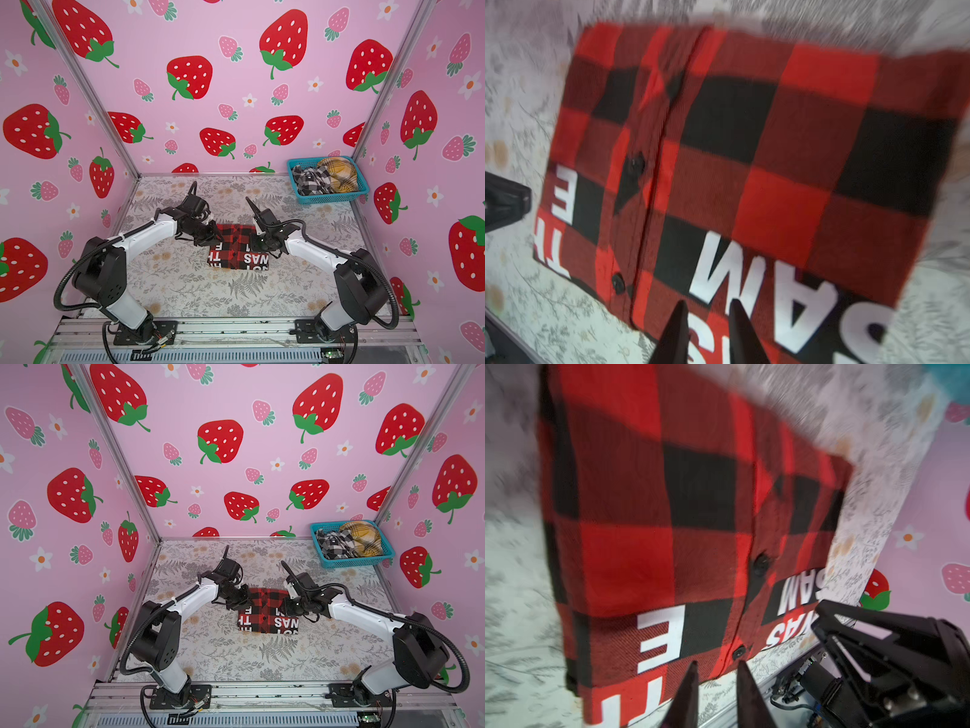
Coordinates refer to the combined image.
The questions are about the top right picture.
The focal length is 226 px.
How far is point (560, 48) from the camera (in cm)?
24.3
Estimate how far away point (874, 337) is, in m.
0.109
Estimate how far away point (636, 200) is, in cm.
16.3
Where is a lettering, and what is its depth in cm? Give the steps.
Position in the image: (738, 267)
Edge pixels: (697, 265), (760, 287)
Size in the image = √((760 − 697)² + (287 − 265)²) = 67 px
True size ≈ 4.1 cm
Depth = focal length × true size ÷ size in the image = 226 × 4.1 ÷ 67 = 13.8 cm
